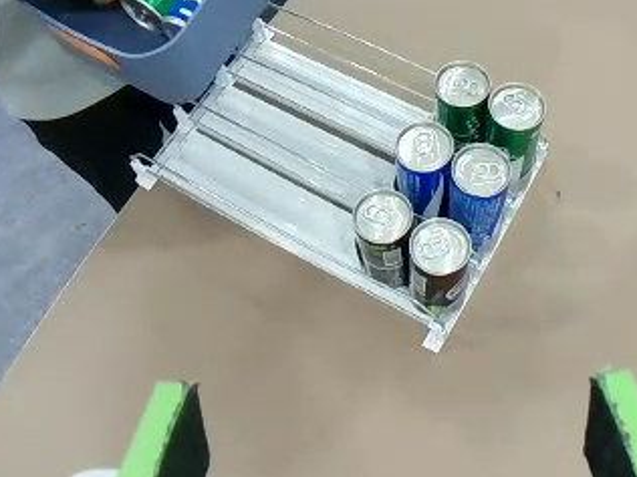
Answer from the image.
### Which side of the frame should the arm head for if it wants to touch the dark can at pixel (x=442, y=244): left or right?
Right.

### If you convert top-origin pixel y to y-up coordinates using y' = height - y, which has the larger y', the green can at pixel (x=460, y=83) or the dark can at pixel (x=442, y=244)?
The green can.

